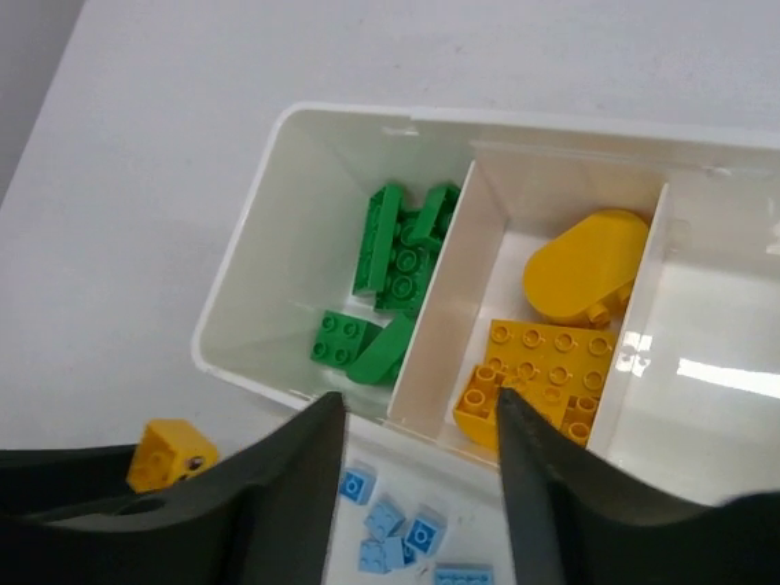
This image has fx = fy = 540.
Moving the shallow white three-compartment plastic tray at (736, 390) the greatest distance sideways to touch a side border, which border, right or left, would it touch? -> left
To tow the shallow white three-compartment plastic tray at (736, 390) toward the nearer side edge of the picture, do you pull it left? -> no
